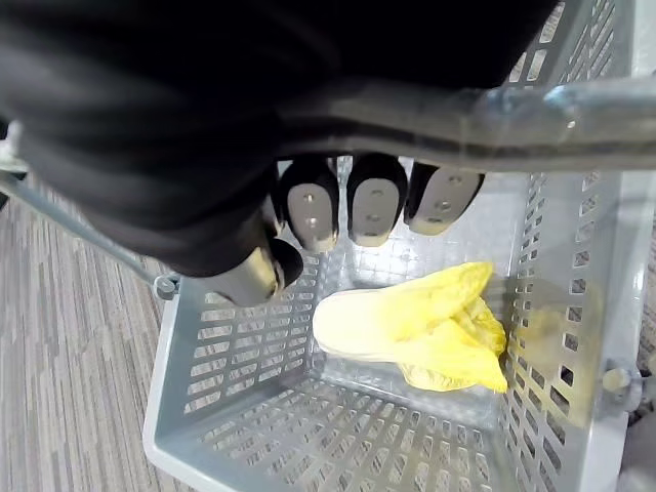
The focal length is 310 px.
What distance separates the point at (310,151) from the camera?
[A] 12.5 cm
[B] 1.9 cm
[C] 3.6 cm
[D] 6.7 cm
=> [D] 6.7 cm
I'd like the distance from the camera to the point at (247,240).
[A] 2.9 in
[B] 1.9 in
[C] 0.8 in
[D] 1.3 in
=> [A] 2.9 in
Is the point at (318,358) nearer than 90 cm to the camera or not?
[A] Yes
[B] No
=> [A] Yes
